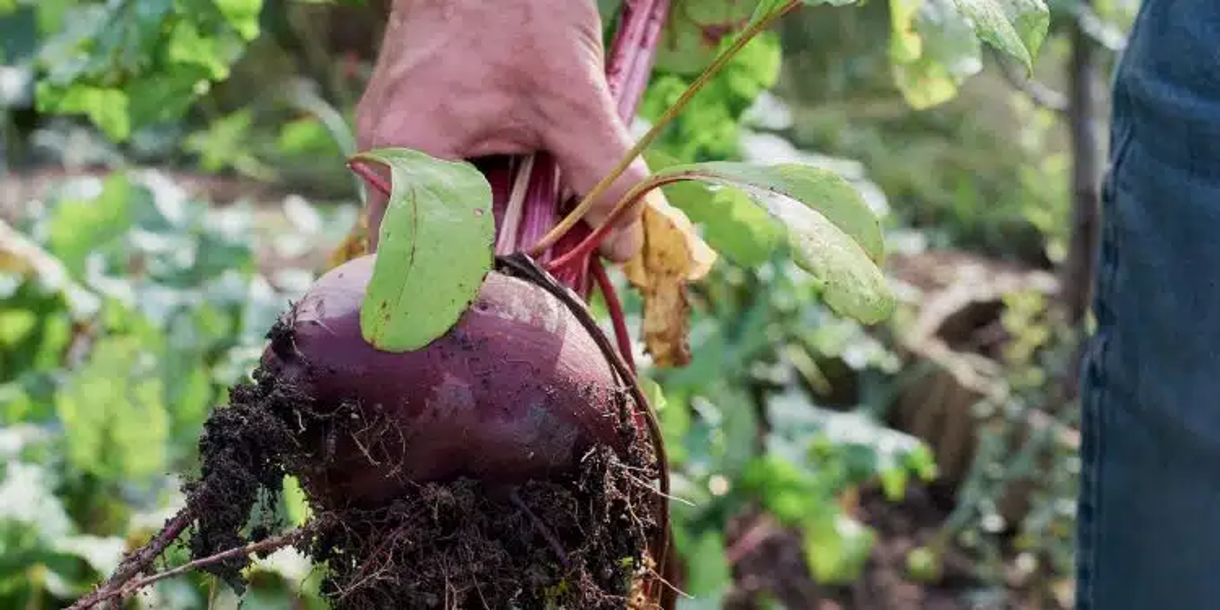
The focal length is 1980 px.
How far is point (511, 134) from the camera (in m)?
0.76
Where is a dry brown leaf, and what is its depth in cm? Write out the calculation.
Pixel: (667, 278)
Edge pixels: (659, 191), (667, 366)
Span in the image = sqrt((667 - 659)^2 + (366 - 191)^2) = 175 px
True span: about 7.3 cm
Depth = focal length * true span / span in the image = 1980 * 7.3 / 175 = 82.6 cm
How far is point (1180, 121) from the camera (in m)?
0.77
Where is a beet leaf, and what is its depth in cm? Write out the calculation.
Pixel: (427, 249)
Edge pixels: (405, 350), (444, 161)
Span in the image = sqrt((444 - 405)^2 + (350 - 161)^2) = 193 px
True span: about 6.4 cm
Depth = focal length * true span / span in the image = 1980 * 6.4 / 193 = 65.7 cm
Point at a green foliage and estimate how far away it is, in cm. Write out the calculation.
Pixel: (810, 226)
Edge pixels: (680, 165), (892, 298)
Span in the image = sqrt((892 - 680)^2 + (298 - 165)^2) = 250 px
True span: about 8.7 cm
Depth = focal length * true span / span in the image = 1980 * 8.7 / 250 = 68.9 cm
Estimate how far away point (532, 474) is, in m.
0.71
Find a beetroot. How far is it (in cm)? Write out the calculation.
Pixel: (454, 386)
Edge pixels: (262, 366), (623, 405)
Span in the image = sqrt((623 - 262)^2 + (405 - 366)^2) = 363 px
True span: about 13.0 cm
Depth = focal length * true span / span in the image = 1980 * 13.0 / 363 = 70.9 cm
